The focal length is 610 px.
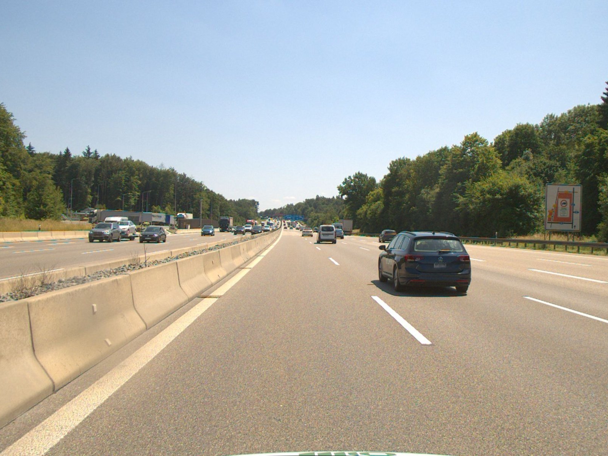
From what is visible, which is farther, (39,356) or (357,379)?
(357,379)

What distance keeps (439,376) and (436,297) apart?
7.59m

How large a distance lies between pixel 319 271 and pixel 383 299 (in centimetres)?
831

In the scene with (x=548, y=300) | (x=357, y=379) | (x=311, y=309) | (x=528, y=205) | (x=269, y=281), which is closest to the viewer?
(x=357, y=379)

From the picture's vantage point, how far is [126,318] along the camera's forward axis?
28.1ft

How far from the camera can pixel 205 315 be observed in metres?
10.8

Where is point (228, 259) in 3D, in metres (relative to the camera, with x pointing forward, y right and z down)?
(22.00, -2.69, 1.06)

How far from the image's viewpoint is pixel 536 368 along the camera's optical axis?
6864mm

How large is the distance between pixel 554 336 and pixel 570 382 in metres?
2.83

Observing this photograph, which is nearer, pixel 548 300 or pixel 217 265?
pixel 548 300

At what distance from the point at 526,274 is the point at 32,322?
727 inches

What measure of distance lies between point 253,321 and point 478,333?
3.63 meters

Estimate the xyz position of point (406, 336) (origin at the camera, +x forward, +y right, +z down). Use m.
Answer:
(8.90, 1.49, 1.50)

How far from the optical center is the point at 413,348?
26.0 ft

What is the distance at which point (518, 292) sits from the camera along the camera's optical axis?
15.1 meters

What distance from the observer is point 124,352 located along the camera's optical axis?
760 centimetres

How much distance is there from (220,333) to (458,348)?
11.3 feet

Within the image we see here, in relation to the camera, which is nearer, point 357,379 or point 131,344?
point 357,379

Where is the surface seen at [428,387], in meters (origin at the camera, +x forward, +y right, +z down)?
(5.97, 1.22, 1.48)

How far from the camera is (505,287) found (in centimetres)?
1642

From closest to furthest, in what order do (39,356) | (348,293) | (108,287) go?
(39,356), (108,287), (348,293)

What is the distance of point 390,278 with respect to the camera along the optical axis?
16.7 meters

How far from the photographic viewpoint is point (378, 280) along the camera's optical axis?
1830cm
